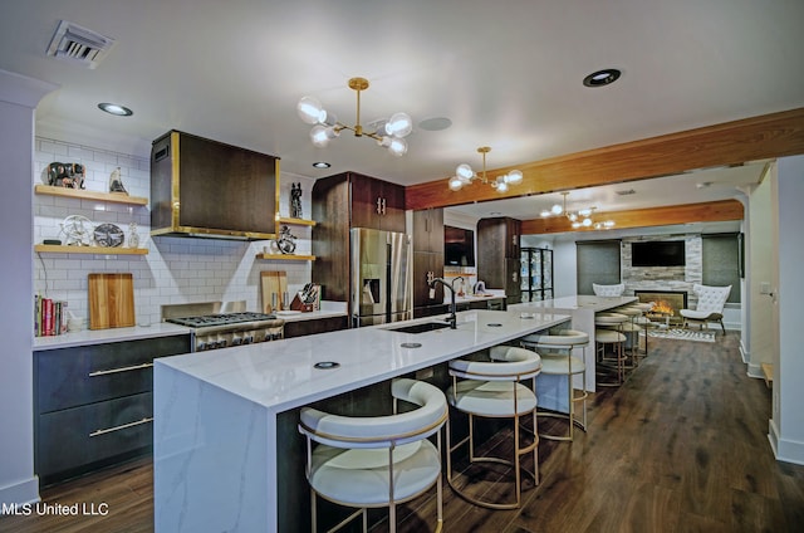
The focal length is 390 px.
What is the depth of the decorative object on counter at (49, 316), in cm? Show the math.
Edges: (40, 295), (40, 336)
Physical size ≈ 28.8 cm
Apparent size = 336 − 295 = 41 px
Depth = focal length × physical size / apparent size = 390 × 28.8 / 41 = 274.0 cm
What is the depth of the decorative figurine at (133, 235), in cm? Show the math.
Edges: (133, 223), (133, 248)
Physical size ≈ 21.0 cm
Apparent size = 248 − 223 = 25 px
Depth = focal length × physical size / apparent size = 390 × 21.0 / 25 = 327.6 cm
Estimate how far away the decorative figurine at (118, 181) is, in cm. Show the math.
Edges: (117, 167), (126, 194)
Physical size ≈ 23.8 cm
Apparent size = √((126 − 117)² + (194 − 167)²) = 28 px
Depth = focal length × physical size / apparent size = 390 × 23.8 / 28 = 331.5 cm
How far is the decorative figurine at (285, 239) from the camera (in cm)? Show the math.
Edges: (286, 225), (286, 254)
Physical size ≈ 32.5 cm
Apparent size = 254 − 225 = 29 px
Depth = focal length × physical size / apparent size = 390 × 32.5 / 29 = 437.1 cm
